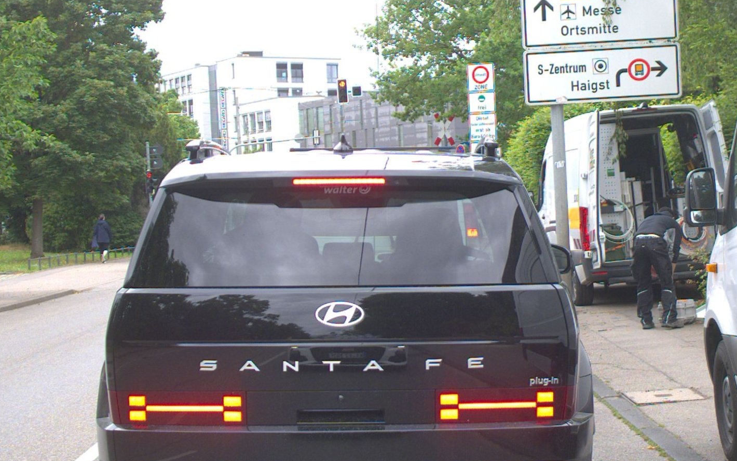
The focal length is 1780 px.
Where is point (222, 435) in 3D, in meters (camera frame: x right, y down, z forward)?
(-0.49, 0.69, 6.04)

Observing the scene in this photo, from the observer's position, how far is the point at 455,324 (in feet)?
19.8

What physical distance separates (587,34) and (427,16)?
137ft

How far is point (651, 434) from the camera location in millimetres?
11464

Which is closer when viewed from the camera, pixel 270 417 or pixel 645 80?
pixel 270 417

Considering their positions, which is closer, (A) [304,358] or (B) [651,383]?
(A) [304,358]

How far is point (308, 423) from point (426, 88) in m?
59.1

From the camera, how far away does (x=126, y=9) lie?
2437 inches

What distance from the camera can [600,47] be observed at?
22827 mm

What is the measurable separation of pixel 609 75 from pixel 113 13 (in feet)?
128

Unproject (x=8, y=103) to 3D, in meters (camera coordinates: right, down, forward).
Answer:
(-7.22, -2.53, 35.83)

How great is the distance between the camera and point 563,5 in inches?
902

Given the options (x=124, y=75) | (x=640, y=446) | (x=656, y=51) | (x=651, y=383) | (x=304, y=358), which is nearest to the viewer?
(x=304, y=358)

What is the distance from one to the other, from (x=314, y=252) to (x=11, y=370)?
10.2m

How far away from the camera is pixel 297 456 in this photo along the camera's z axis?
6.02 metres

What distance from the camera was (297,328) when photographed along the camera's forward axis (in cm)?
603

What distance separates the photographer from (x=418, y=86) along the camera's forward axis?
64.1 m

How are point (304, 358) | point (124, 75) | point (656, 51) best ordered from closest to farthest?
point (304, 358)
point (656, 51)
point (124, 75)

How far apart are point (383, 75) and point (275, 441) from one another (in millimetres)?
59050

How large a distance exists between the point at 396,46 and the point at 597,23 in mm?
40413

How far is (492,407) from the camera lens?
6.06 metres

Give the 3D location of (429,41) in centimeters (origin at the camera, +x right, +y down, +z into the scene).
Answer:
(218, -671, 6367)
